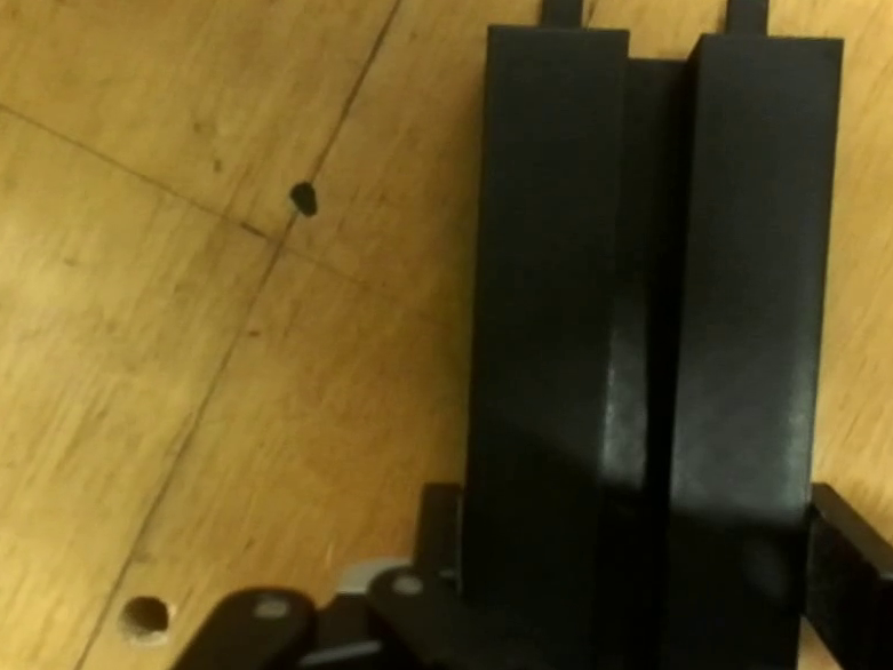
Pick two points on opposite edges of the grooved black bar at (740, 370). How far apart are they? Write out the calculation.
True size ≈ 2.5 cm
Edge pixels: (679, 367), (817, 375)
Size in the image = √((817 - 679)² + (375 - 367)²) = 138 px
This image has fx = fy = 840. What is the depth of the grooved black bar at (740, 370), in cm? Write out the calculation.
Depth = focal length × true size / size in the image = 840 × 2.5 / 138 = 15.2 cm
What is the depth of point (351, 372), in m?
0.168
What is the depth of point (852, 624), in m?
0.138
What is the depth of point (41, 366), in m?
0.166
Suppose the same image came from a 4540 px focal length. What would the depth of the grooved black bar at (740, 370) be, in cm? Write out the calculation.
Depth = focal length × true size / size in the image = 4540 × 2.5 / 138 = 82.2 cm
